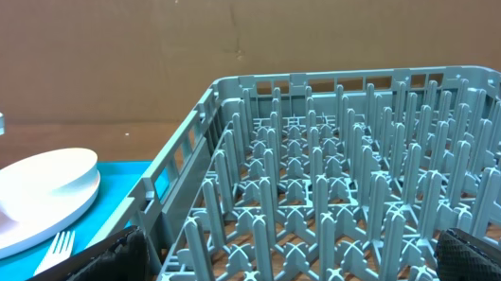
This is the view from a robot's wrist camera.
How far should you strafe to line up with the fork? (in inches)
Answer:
9.8 inches left.
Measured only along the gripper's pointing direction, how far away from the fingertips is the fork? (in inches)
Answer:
6.8 inches.
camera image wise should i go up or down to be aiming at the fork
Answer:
Down.
